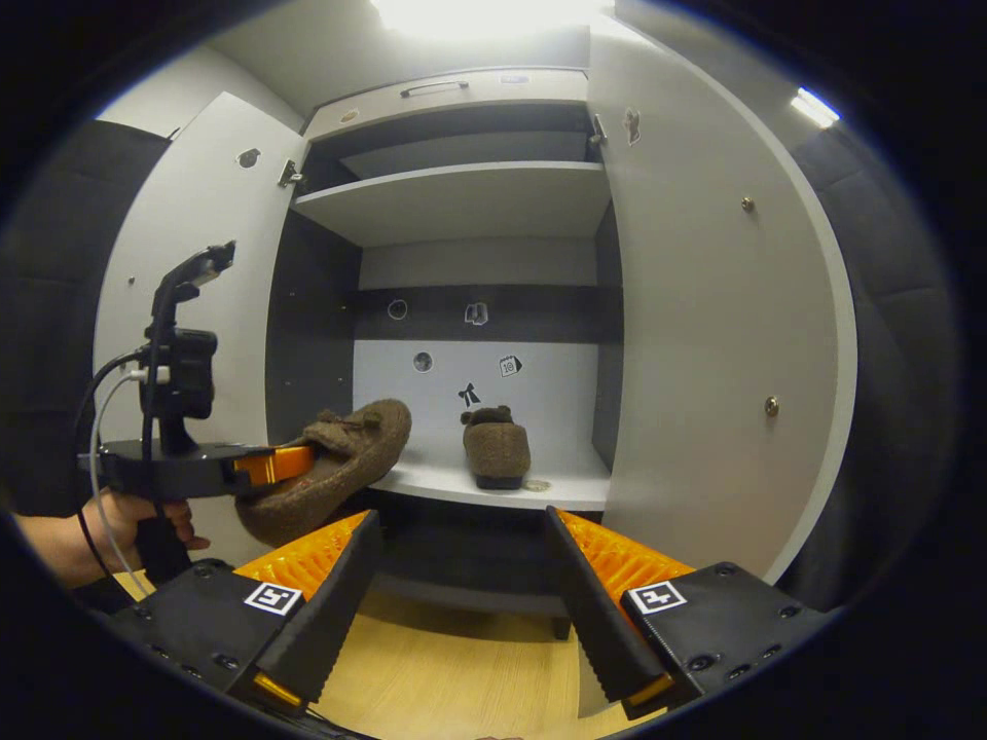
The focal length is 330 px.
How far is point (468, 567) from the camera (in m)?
0.42
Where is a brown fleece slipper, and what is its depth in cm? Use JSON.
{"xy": [496, 443], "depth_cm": 36.8}
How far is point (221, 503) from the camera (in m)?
0.31
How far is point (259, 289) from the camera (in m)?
0.38
